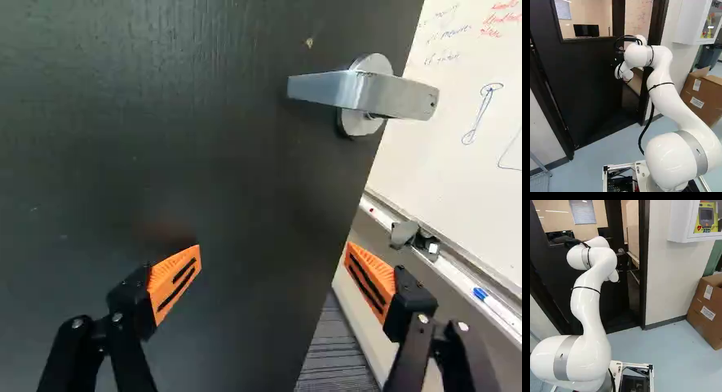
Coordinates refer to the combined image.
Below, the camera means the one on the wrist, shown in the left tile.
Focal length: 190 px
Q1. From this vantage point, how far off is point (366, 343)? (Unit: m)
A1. About 0.896 m from the camera.

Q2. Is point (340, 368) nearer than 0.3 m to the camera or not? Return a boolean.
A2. False

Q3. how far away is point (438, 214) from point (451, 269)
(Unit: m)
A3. Around 0.158 m, point to point.

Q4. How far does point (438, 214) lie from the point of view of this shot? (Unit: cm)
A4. It's roughly 56.3 cm from the lens.

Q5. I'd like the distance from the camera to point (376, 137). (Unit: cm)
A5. Its depth is about 24.8 cm.

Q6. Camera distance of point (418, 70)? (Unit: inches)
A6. Roughly 25.5 in from the viewpoint.

